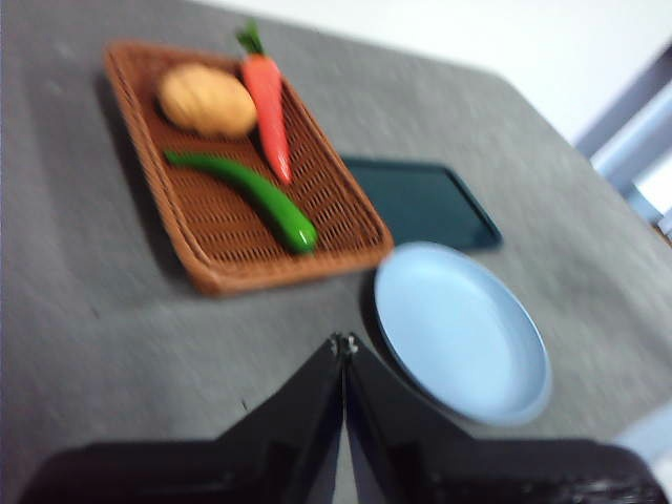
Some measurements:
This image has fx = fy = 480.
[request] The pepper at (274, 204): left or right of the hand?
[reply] left
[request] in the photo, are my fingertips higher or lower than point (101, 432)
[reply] higher
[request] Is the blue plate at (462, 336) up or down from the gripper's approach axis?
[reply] down
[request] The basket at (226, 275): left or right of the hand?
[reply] left
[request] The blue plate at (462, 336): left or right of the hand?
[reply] right
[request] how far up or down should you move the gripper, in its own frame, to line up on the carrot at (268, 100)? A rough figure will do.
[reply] 2 inches up
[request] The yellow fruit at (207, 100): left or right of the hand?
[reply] left
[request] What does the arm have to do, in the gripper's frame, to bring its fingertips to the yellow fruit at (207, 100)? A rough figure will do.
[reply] 5 inches to the left, 2 inches up, 14 inches forward
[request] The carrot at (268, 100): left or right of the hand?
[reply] left
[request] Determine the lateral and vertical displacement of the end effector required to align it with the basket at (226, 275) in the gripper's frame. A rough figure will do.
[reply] 3 inches to the left, 2 inches down
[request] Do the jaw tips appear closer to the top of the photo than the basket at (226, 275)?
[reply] no
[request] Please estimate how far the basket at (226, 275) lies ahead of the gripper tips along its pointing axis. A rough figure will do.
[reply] roughly 7 inches
